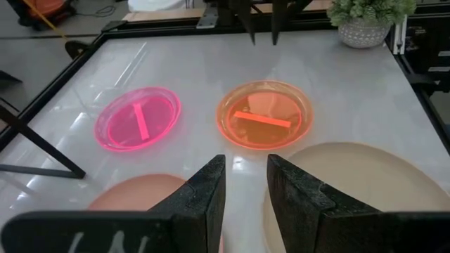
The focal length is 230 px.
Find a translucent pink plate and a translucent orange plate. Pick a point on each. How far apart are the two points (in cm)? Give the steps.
Translucent pink plate: pixel (136, 119), depth: about 42.1 cm
Translucent orange plate: pixel (264, 116), depth: about 38.3 cm
Difference across the image: about 23.0 cm
Depth difference = 42.1 - 38.3 = 3.8 cm
Total distance = sqrt(difference across the image^2 + depth difference^2) = sqrt(23.0^2 + 3.8^2) = 23.3 cm
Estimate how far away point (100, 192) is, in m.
0.33
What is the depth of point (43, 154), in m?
0.39
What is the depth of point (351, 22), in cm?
44.1
